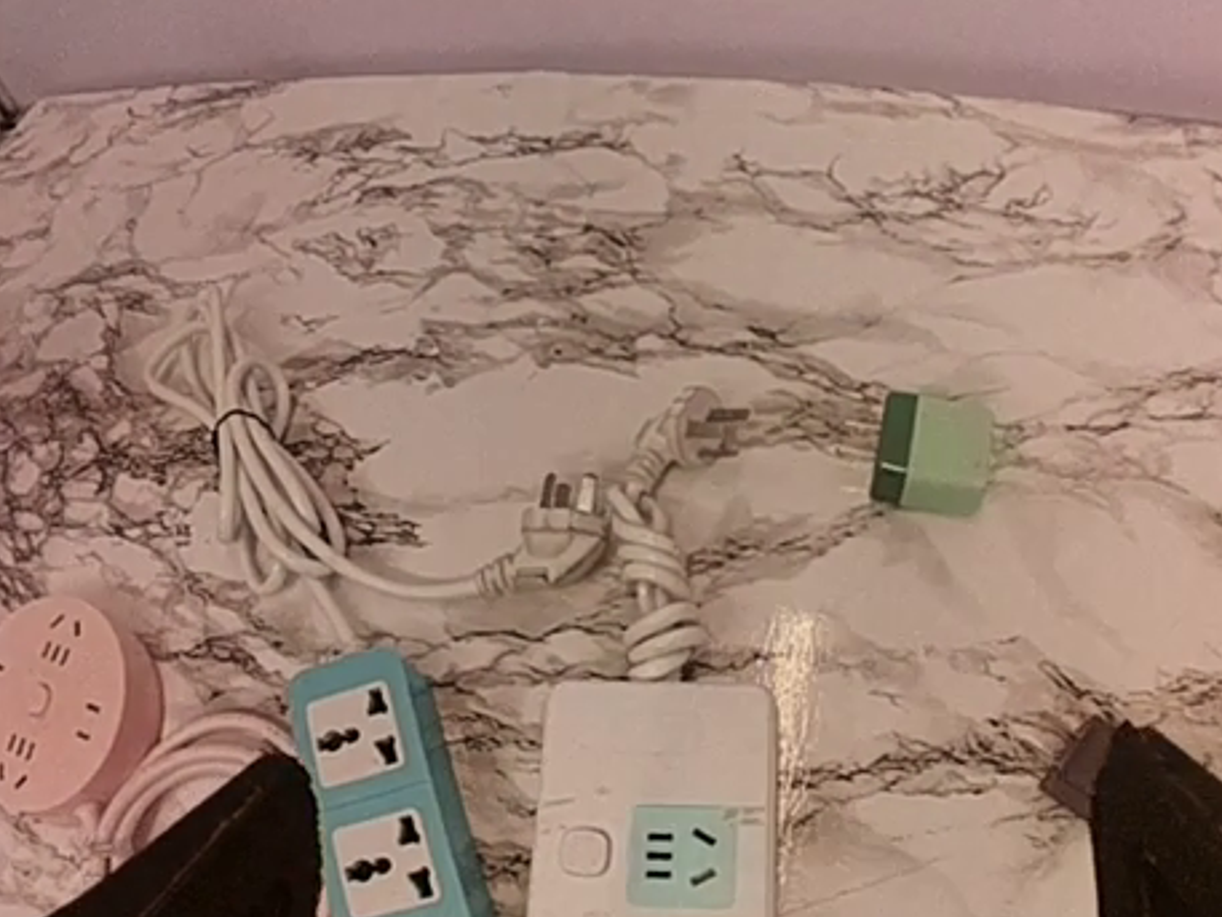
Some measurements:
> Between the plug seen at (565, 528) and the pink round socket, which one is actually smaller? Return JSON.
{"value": "plug"}
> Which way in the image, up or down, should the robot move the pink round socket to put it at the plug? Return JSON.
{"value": "up"}
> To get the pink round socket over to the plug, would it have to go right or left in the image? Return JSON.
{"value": "right"}
